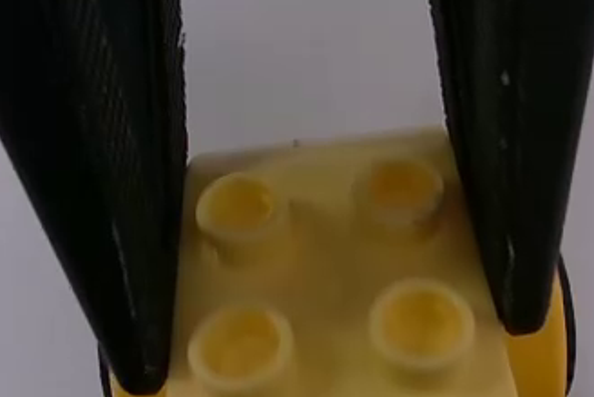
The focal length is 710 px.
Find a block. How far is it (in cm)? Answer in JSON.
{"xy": [337, 374], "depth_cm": 7.1}
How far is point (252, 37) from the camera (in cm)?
15.9
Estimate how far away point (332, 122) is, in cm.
14.3
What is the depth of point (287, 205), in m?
0.08
